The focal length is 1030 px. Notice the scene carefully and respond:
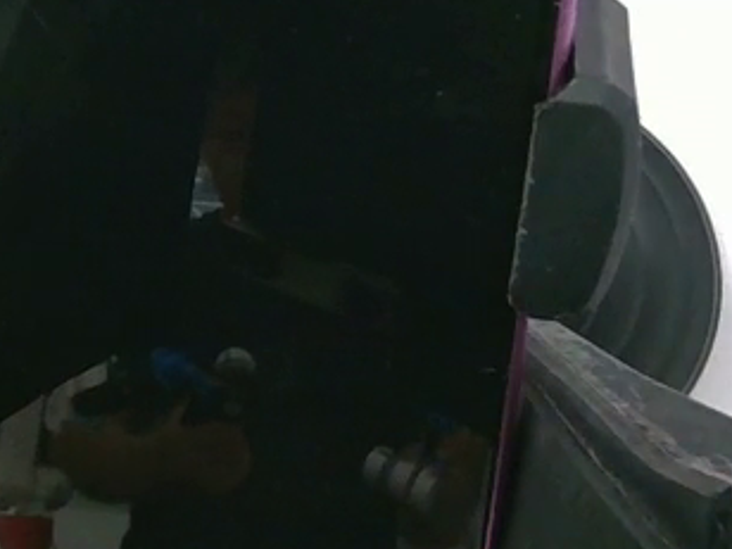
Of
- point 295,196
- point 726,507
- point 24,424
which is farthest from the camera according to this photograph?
point 24,424

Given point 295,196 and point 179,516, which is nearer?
point 295,196

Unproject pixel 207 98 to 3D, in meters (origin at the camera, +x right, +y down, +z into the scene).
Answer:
(-0.015, -0.017, 0.096)

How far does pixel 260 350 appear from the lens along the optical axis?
0.370ft

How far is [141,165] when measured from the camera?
3.97 inches

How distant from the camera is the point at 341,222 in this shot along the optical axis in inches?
4.05

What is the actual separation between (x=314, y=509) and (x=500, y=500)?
0.071ft

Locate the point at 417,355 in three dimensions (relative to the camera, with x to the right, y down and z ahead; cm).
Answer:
(0.5, 0.8, 11.1)

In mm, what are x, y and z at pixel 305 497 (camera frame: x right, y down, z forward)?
(-8, 26, 124)

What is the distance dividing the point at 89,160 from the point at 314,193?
0.023 metres

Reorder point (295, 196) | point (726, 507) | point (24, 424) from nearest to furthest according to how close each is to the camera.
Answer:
1. point (726, 507)
2. point (295, 196)
3. point (24, 424)

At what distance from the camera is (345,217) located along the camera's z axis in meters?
0.103

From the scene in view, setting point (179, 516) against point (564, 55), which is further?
point (179, 516)

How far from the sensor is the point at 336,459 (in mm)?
120

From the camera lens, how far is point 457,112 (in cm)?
9.5

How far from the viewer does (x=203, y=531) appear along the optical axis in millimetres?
129

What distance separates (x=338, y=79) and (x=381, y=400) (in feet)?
0.125

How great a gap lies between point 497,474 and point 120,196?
0.053m

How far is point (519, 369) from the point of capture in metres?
0.113

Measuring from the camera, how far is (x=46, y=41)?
0.308 ft

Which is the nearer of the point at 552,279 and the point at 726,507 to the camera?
the point at 726,507

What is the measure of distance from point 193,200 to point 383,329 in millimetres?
24
